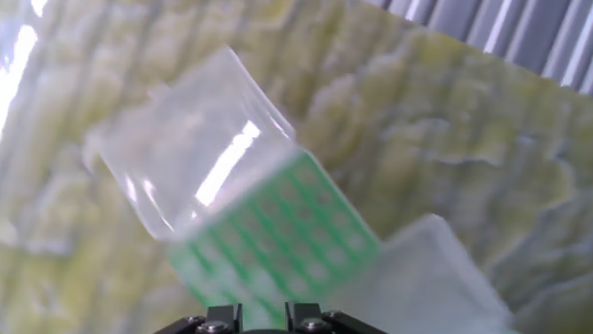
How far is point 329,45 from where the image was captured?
0.483m

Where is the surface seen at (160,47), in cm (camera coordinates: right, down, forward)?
(-12.5, -11.0, 47.3)

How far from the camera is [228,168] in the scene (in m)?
0.479

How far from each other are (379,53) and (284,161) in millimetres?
190

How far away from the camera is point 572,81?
1.645 ft

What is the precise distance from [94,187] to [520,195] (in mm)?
398

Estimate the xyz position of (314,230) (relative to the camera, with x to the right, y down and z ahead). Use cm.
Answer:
(1.2, 4.3, 35.1)

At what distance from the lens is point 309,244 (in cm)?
35.2

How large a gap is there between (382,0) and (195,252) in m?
0.296

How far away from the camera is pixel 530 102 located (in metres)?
0.496

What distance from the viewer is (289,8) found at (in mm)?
480

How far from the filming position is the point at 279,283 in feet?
1.149

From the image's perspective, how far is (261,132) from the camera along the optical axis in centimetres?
48.0

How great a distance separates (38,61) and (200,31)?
0.151 meters

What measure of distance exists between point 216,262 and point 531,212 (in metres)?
0.315

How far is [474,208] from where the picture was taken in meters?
0.495

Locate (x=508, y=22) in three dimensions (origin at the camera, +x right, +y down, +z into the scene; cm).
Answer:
(19.8, -13.6, 49.7)

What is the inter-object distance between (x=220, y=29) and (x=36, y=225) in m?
0.250
